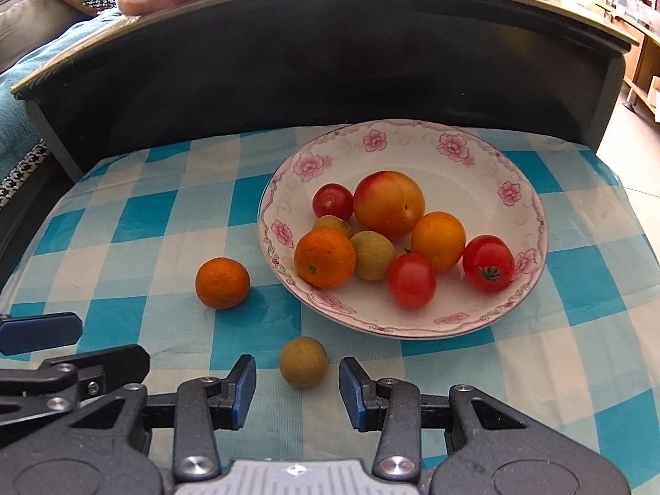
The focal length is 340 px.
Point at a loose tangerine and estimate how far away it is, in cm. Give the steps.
Location: (222, 283)
Edge pixels: (194, 283), (250, 283)
Apparent size = 250 − 194 = 56 px
Physical size ≈ 3.4 cm
Distance = focal length × physical size ÷ apparent size = 340 × 3.4 ÷ 56 = 20.6 cm
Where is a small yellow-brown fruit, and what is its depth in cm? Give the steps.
Location: (303, 362)
Edge pixels: (303, 336), (303, 388)
Apparent size = 388 − 336 = 52 px
Physical size ≈ 2.7 cm
Distance = focal length × physical size ÷ apparent size = 340 × 2.7 ÷ 52 = 17.7 cm
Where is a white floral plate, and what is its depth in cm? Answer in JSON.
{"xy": [467, 159], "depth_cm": 22.0}
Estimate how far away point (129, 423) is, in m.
0.068
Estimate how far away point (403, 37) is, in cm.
20.5
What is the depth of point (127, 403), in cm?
7.8
